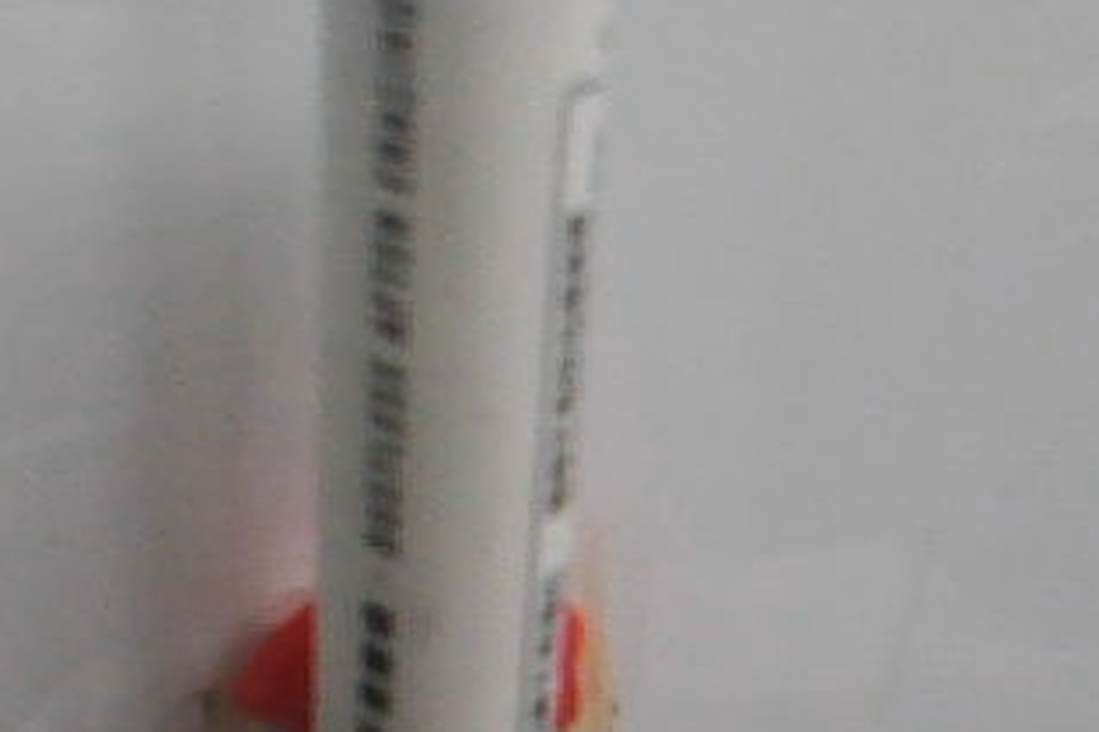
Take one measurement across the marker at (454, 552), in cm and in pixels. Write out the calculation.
True size ≈ 1.5 cm
Edge pixels: (321, 550), (573, 554)
Size in the image = √((573 − 321)² + (554 − 550)²) = 252 px
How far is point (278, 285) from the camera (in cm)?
11.1
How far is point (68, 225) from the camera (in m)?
0.104
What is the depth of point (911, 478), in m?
0.145
